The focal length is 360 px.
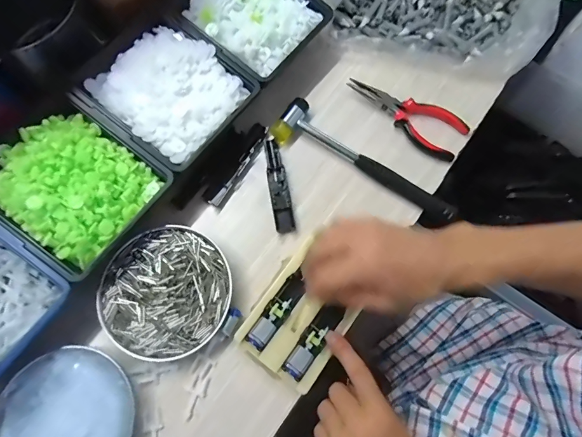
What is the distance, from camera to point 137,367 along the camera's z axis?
0.367 metres

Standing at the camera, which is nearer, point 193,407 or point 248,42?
point 193,407

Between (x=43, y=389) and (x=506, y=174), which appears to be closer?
(x=43, y=389)

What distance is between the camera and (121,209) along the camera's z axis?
373mm

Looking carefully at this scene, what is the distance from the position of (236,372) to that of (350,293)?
153 mm

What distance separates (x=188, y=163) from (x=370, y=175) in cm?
21.3

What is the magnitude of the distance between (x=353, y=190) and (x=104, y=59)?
1.187 feet

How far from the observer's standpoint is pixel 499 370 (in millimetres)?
371

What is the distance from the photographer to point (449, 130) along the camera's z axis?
1.524 ft

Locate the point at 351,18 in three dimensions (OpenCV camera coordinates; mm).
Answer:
(85, -279, 506)

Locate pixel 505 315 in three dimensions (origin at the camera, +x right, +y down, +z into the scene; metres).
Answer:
(0.265, 0.120, 0.451)

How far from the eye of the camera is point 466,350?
1.452 ft

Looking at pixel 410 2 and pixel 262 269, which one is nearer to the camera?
pixel 262 269

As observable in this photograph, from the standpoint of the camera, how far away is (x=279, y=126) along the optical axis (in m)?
0.445

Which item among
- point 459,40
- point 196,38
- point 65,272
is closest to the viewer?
point 65,272

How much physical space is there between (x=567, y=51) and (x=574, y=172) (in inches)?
8.15

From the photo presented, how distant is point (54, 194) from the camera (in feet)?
1.164

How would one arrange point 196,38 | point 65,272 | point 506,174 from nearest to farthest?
point 65,272, point 196,38, point 506,174

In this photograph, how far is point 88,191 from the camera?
0.361 m

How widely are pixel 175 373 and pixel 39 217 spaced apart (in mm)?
204

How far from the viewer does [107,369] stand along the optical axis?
14.05 inches

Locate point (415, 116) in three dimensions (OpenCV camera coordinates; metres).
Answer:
(0.158, -0.129, 0.460)

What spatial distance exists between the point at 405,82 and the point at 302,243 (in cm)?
26.6
